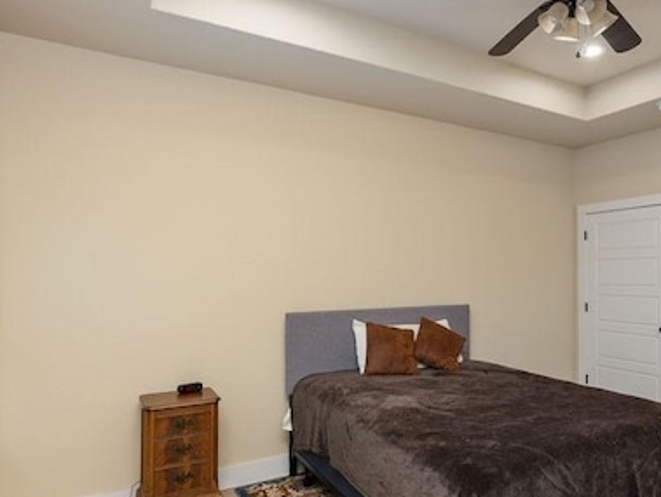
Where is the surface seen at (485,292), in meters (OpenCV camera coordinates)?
(1.46, 0.41, 4.43)

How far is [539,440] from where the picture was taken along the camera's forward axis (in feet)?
6.58

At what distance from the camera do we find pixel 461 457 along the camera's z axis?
1892 mm

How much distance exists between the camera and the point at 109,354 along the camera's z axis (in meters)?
3.23

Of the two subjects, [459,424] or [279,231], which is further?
[279,231]

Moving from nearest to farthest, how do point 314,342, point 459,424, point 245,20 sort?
point 459,424, point 245,20, point 314,342

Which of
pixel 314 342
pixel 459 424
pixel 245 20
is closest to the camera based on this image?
pixel 459 424

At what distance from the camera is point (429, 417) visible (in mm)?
2412

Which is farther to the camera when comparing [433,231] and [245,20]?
[433,231]

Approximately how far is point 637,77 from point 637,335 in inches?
90.3

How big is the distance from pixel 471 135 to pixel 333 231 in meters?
1.65

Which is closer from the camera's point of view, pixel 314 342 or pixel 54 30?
pixel 54 30

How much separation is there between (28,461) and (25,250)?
1164 millimetres

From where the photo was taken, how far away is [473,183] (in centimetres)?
440

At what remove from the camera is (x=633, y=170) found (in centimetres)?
430

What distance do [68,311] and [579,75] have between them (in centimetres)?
401

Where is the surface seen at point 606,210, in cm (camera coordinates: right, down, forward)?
(274, -38, 454)

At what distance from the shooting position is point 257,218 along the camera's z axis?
142 inches

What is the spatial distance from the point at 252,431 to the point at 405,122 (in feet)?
8.68

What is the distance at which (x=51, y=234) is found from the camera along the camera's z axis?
316cm

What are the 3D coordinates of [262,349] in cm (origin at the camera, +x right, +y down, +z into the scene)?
(-43, 70, 357)

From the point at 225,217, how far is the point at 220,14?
1.25 metres

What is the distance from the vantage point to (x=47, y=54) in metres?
3.20
